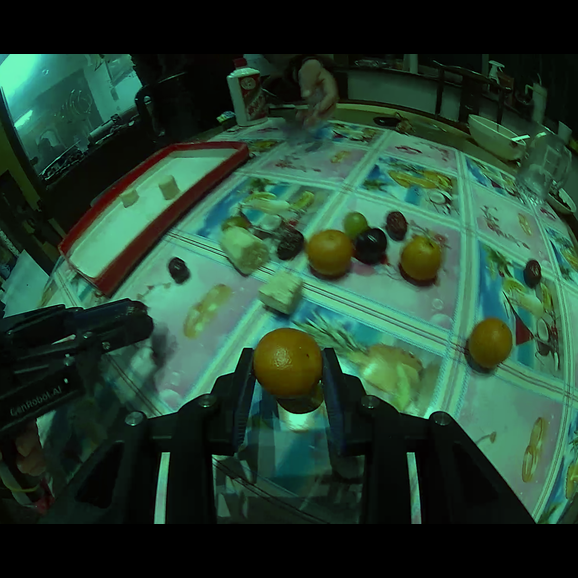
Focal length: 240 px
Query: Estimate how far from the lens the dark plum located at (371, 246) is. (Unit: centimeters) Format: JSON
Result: {"answer_cm": 18.5}
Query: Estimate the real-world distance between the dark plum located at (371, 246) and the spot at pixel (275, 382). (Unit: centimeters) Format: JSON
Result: {"answer_cm": 13.5}
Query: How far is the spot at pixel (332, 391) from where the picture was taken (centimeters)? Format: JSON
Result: {"answer_cm": 8.4}
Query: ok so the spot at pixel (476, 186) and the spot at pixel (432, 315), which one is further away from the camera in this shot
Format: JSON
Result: {"answer": "spot at pixel (476, 186)"}
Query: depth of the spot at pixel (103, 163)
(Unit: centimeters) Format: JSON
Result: {"answer_cm": 88.9}
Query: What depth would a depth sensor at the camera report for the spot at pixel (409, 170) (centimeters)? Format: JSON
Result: {"answer_cm": 28.8}
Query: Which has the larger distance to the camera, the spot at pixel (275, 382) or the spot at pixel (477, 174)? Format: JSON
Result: {"answer": "spot at pixel (477, 174)"}
